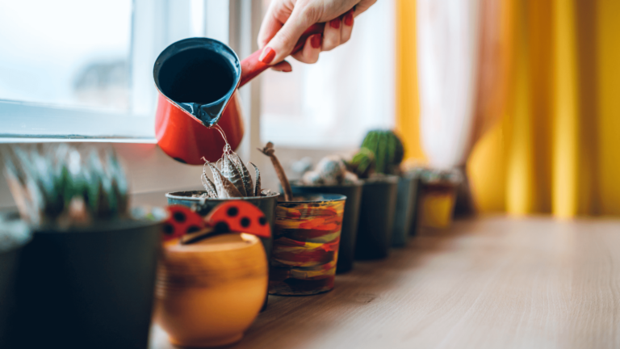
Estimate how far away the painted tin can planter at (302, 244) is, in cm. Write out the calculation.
Edge pixels: (313, 193), (303, 294)
Actual span ≈ 13.1 cm
Apparent span = √((313 − 303)² + (294 − 193)²) = 101 px
Focal length ≈ 440 px
Depth = focal length × actual span / apparent span = 440 × 13.1 / 101 = 57.1 cm
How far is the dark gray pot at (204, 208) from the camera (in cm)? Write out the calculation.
Edge pixels: (165, 195), (278, 195)
Actual span ≈ 12.0 cm
Apparent span = 278 − 165 = 113 px
Depth = focal length × actual span / apparent span = 440 × 12.0 / 113 = 46.7 cm
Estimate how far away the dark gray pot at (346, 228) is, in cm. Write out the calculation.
Edge pixels: (336, 184), (337, 273)
Actual span ≈ 13.8 cm
Apparent span = √((337 − 336)² + (273 − 184)²) = 89 px
Depth = focal length × actual span / apparent span = 440 × 13.8 / 89 = 68.2 cm
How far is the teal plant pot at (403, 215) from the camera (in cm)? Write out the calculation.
Edge pixels: (408, 175), (401, 246)
Actual span ≈ 15.9 cm
Apparent span = √((408 − 401)² + (246 − 175)²) = 71 px
Depth = focal length × actual span / apparent span = 440 × 15.9 / 71 = 98.5 cm
